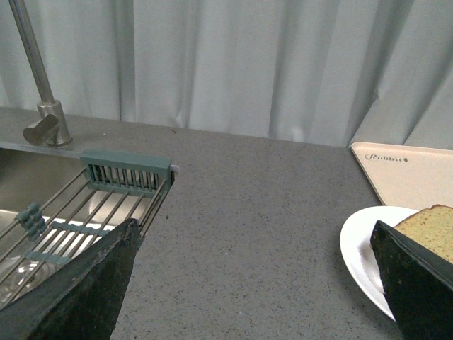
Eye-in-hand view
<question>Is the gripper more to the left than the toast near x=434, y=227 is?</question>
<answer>yes</answer>
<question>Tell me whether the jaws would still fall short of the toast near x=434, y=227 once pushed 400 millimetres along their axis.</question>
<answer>no</answer>
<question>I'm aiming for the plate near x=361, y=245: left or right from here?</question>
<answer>right</answer>
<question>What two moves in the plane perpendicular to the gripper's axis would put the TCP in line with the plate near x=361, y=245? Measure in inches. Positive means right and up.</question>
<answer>7.2, -8.7</answer>
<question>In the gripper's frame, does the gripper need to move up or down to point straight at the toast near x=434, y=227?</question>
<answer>down</answer>
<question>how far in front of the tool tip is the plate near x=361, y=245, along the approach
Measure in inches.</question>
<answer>8.6</answer>
